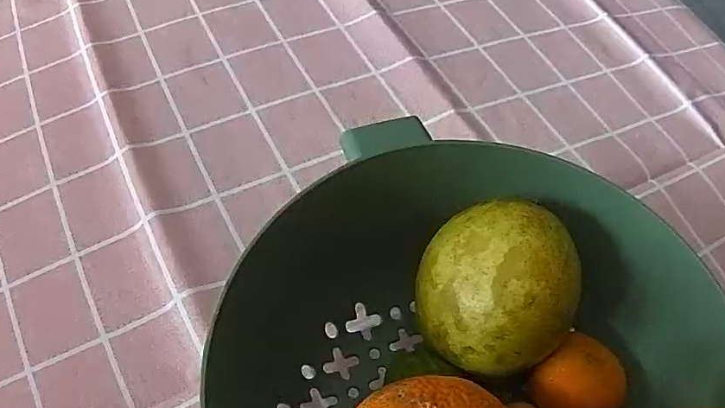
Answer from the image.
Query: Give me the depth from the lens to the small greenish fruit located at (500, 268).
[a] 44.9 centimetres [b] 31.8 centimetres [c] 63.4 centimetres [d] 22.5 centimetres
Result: [d]
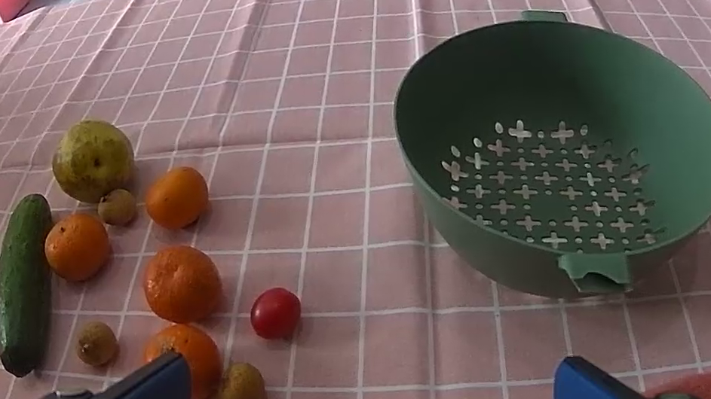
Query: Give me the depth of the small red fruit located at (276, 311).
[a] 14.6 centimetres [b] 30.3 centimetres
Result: [b]
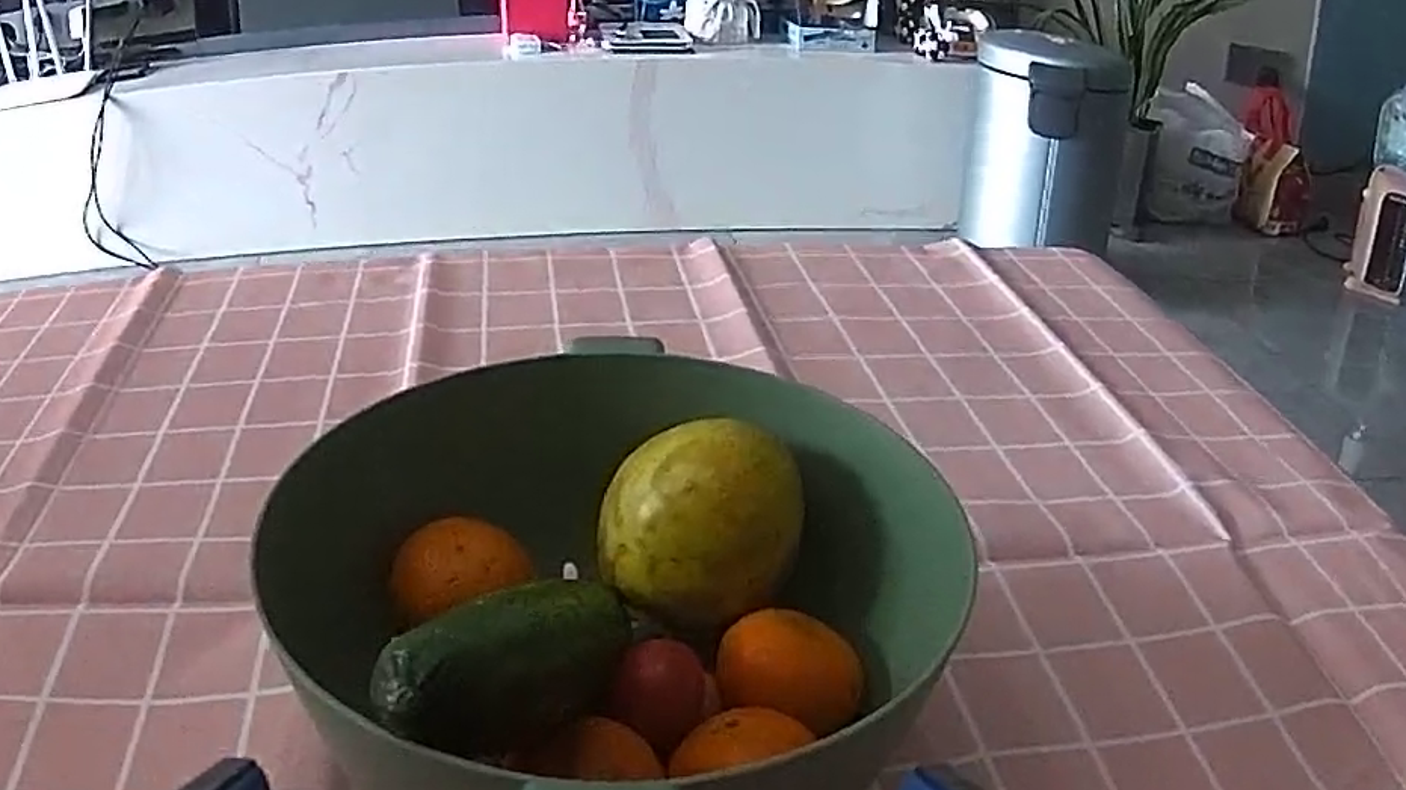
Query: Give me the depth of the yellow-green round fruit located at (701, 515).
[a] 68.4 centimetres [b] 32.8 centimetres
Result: [b]
